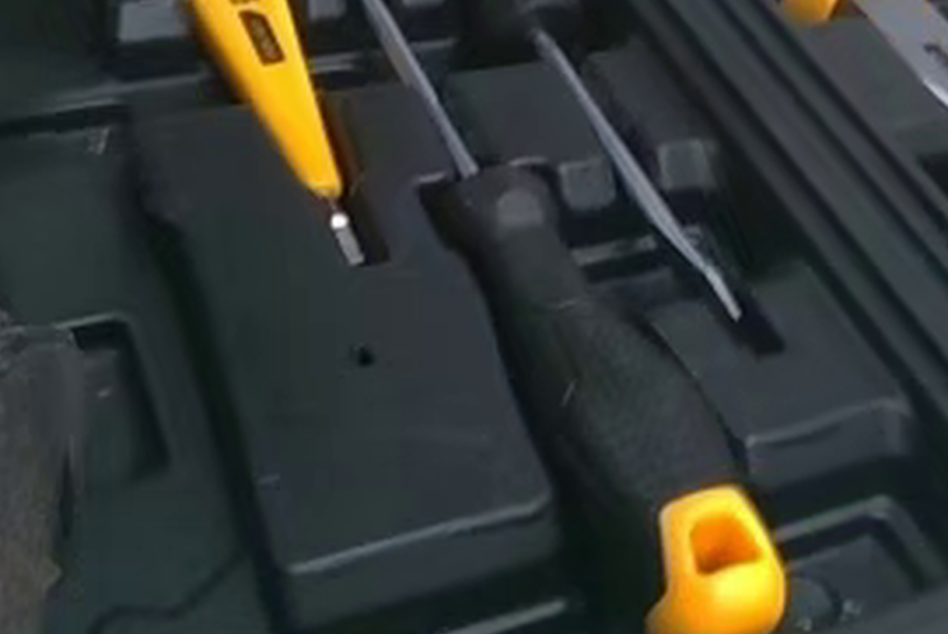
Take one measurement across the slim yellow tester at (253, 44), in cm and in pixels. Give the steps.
Real span ≈ 1.6 cm
Edges: (217, 62), (292, 25)
Span in pixels = √((292 − 217)² + (62 − 25)²) = 84 px
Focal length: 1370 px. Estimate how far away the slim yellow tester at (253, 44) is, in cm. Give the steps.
Distance from the camera = focal length × real span ÷ span in pixels = 1370 × 1.6 ÷ 84 = 26.1 cm
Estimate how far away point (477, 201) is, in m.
0.221
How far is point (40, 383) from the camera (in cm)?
9.2
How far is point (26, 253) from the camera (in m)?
0.213
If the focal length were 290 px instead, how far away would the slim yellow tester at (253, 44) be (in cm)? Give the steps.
Distance from the camera = focal length × real span ÷ span in pixels = 290 × 1.6 ÷ 84 = 5.5 cm
